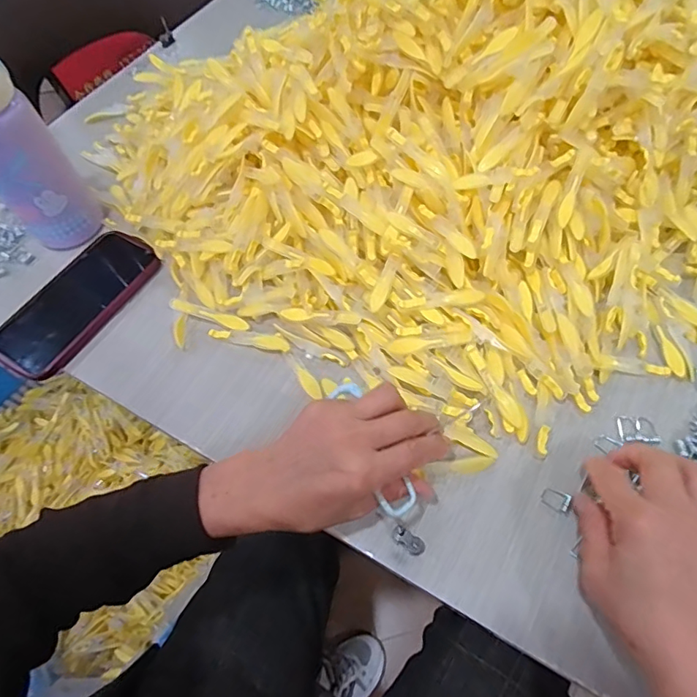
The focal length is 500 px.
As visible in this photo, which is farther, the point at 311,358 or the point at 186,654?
the point at 186,654

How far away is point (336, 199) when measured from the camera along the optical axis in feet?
1.58

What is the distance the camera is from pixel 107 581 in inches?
14.13

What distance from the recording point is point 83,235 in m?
0.55

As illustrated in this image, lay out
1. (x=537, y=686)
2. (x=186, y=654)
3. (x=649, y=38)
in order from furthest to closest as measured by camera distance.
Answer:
(x=186, y=654), (x=649, y=38), (x=537, y=686)

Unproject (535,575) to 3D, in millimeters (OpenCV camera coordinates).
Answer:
(135, 163, 358)

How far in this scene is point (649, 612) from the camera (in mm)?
268

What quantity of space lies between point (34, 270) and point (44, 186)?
101 mm

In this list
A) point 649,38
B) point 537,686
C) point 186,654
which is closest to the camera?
point 537,686

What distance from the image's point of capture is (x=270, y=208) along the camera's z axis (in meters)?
0.51

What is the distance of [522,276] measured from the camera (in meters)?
0.46

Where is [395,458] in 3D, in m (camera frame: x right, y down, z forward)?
(0.032, 0.071, 0.328)

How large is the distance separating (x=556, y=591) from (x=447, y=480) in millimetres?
105

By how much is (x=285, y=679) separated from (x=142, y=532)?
1.018 ft

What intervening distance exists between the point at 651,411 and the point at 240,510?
33.3 centimetres

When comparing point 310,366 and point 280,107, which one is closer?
point 310,366

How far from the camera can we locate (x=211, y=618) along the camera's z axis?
56.6 centimetres

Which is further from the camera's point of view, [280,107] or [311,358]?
[280,107]

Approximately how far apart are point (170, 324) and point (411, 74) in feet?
1.10

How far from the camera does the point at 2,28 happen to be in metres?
0.83

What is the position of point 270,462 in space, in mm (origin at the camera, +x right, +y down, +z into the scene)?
(-52, 78, 348)

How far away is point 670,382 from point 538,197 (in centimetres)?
20.1

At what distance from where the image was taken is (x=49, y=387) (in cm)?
108.5
